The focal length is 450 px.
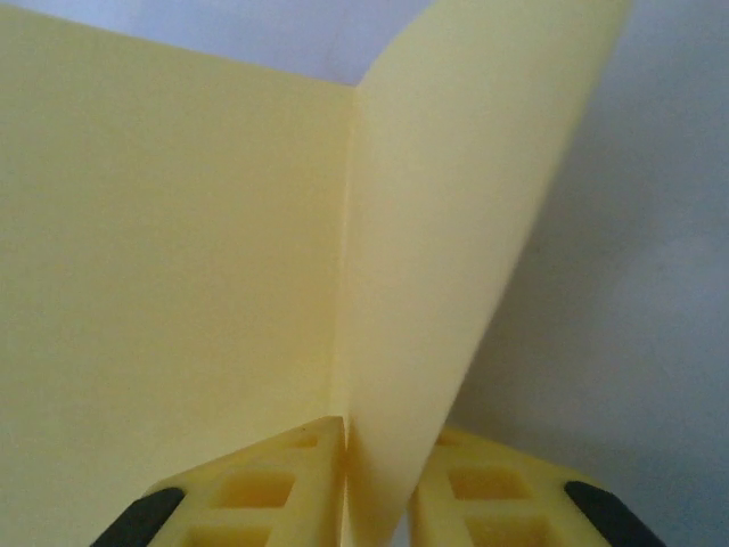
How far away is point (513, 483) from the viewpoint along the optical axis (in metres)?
0.07

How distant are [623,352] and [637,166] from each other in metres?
0.03

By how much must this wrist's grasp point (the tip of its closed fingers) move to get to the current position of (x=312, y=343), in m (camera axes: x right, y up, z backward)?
(-0.014, 0.018, -0.016)

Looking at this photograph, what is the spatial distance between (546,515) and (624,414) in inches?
1.09

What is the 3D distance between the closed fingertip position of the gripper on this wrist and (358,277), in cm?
3.5

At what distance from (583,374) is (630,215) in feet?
0.09

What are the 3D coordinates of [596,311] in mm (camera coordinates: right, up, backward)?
(39, -7, -75)

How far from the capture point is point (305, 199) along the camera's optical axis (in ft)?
0.34

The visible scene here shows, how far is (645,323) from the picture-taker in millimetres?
71

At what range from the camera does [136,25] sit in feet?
0.57

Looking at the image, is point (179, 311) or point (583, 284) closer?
point (583, 284)

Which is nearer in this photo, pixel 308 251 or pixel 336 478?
pixel 336 478

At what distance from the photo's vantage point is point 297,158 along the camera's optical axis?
103 mm

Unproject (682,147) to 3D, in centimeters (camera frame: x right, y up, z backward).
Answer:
(4.6, 1.8, -6.5)

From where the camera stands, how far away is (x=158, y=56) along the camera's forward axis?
0.11 metres

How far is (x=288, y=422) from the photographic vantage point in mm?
115

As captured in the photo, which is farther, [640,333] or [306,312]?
[306,312]

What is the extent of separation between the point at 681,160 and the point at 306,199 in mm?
72

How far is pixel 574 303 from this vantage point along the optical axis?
7.8 cm

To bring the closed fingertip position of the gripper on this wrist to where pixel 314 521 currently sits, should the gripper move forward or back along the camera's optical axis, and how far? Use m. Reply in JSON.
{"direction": "back", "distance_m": 0.037}

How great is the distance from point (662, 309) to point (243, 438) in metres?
0.10

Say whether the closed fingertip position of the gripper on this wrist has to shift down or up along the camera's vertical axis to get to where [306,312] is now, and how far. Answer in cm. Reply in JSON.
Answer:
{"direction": "up", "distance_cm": 2.5}

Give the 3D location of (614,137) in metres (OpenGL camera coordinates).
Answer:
(0.039, 0.021, -0.070)

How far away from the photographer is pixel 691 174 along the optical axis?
0.06 m

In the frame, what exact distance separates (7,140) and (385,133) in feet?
0.35
